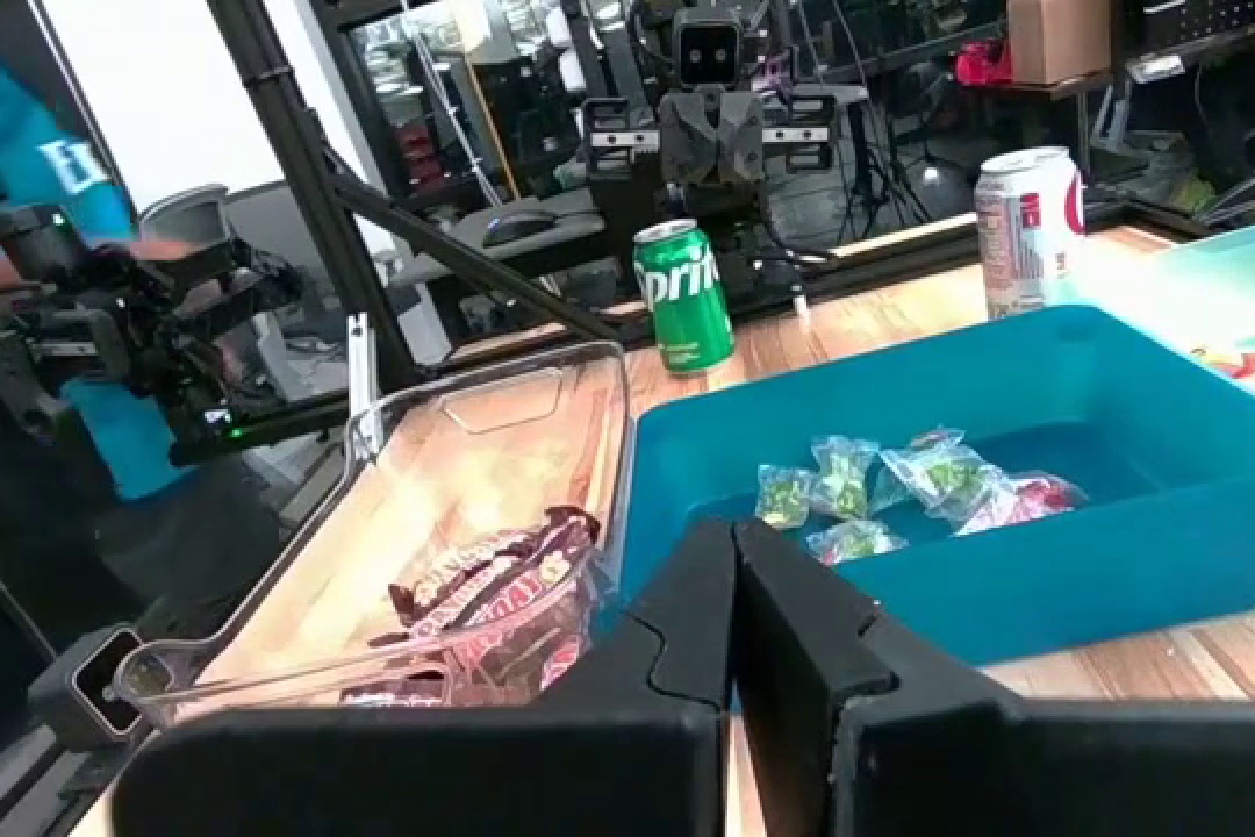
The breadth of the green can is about 6.1cm.
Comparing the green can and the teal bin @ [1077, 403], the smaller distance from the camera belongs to the teal bin.
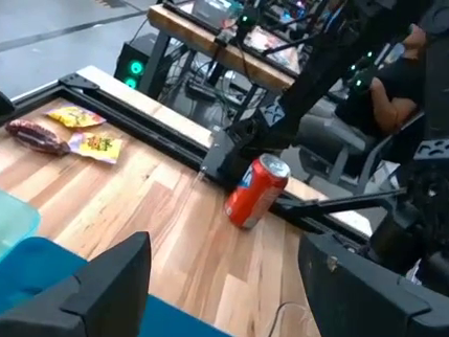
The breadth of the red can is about 6.0cm.
